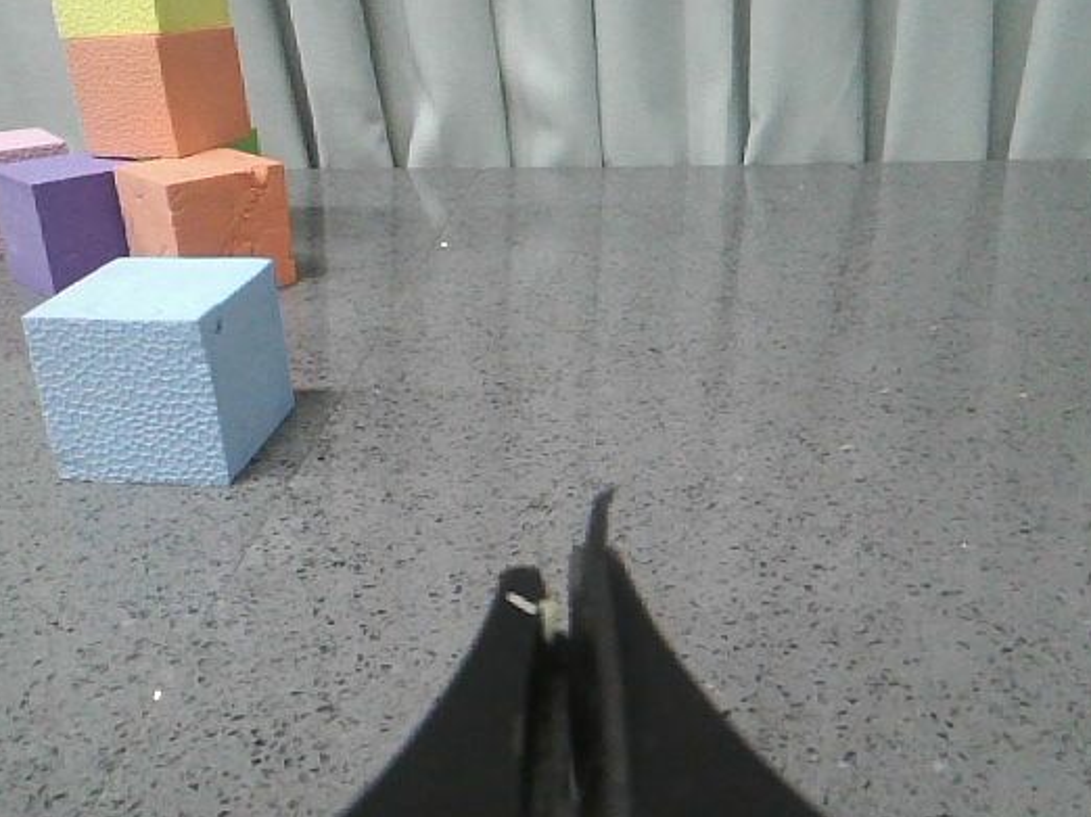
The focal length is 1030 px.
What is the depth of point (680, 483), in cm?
33.5
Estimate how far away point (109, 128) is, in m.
0.533
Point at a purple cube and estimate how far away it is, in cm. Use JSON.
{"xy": [57, 205], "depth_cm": 50.3}
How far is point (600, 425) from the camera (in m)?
0.375
